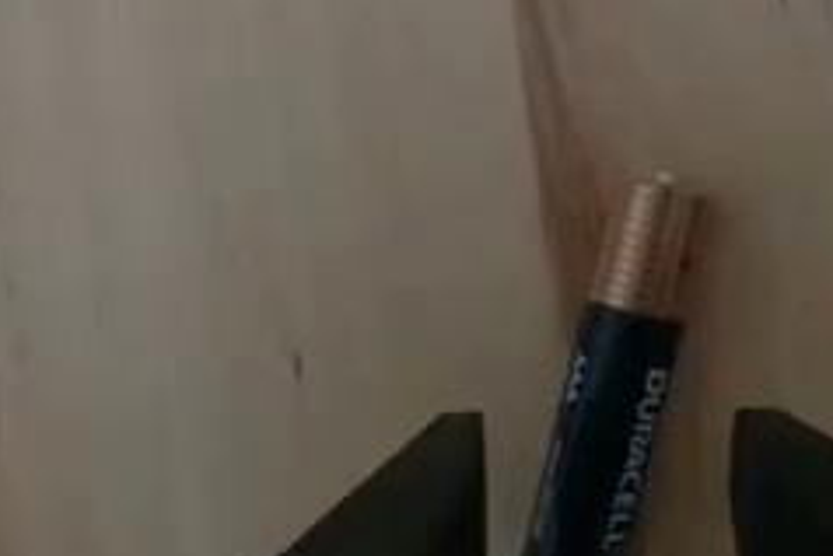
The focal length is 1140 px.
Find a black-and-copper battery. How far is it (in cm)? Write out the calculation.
Location: (628, 333)
Opposite edges: (567, 375), (665, 399)
Size in the image = √((665 - 567)² + (399 - 375)²) = 101 px
Actual size ≈ 1.0 cm
Depth = focal length · actual size / size in the image = 1140 · 1.0 / 101 = 11.3 cm
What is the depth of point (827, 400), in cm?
11.9
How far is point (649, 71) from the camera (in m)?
0.120
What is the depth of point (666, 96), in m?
0.120
